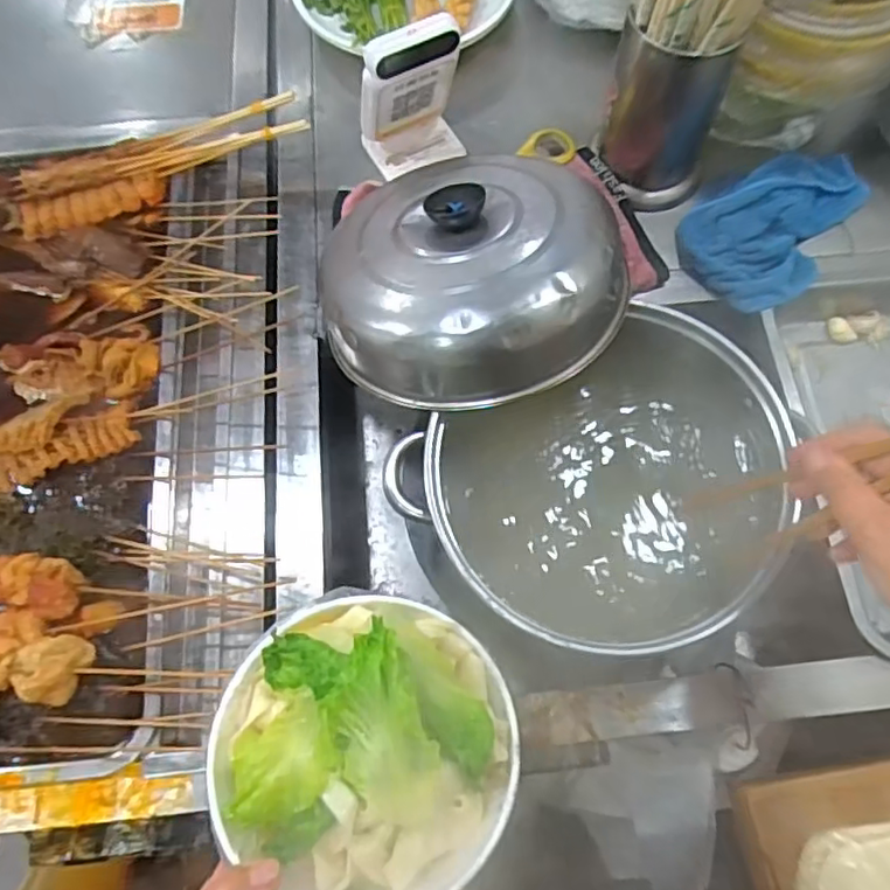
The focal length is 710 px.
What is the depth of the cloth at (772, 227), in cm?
66.4
